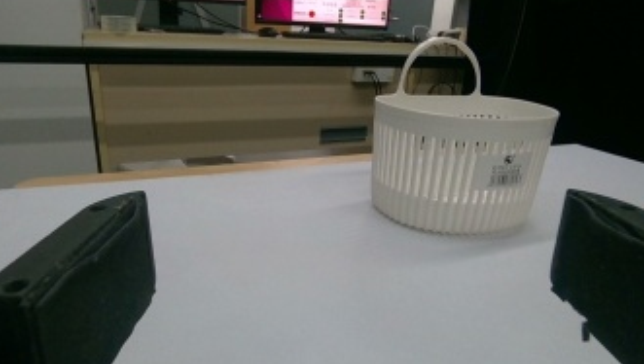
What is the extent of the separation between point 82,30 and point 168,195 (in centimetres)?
108.2

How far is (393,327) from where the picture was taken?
0.797 ft

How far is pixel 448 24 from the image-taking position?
15.704 feet

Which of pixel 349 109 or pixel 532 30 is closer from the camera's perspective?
pixel 532 30

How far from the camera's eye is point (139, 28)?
4.638ft

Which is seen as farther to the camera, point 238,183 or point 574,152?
point 574,152

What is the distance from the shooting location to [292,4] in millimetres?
1781

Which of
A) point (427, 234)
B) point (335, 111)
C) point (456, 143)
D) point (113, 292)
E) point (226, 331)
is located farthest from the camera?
point (335, 111)

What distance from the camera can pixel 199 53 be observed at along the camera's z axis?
1103 mm

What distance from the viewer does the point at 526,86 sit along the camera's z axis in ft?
5.009

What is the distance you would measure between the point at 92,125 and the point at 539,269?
135.0 cm

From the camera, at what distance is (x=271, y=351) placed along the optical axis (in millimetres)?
218

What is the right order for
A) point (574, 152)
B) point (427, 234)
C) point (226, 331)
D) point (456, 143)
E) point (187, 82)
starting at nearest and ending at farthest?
1. point (226, 331)
2. point (456, 143)
3. point (427, 234)
4. point (574, 152)
5. point (187, 82)

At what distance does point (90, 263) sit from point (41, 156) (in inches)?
57.77

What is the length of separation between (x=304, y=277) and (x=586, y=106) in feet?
5.117

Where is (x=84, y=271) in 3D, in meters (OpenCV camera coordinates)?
(-0.036, 0.014, 0.063)

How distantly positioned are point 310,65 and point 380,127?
0.906 metres

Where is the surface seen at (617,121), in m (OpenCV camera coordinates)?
(0.964, -0.197, 1.405)

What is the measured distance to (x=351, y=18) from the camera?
188.2 centimetres

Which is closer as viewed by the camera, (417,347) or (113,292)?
(113,292)

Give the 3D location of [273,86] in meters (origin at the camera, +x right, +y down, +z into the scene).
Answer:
(-0.179, -0.348, 1.533)

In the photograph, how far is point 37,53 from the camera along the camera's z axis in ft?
3.077

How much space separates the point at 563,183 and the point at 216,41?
46.79 inches
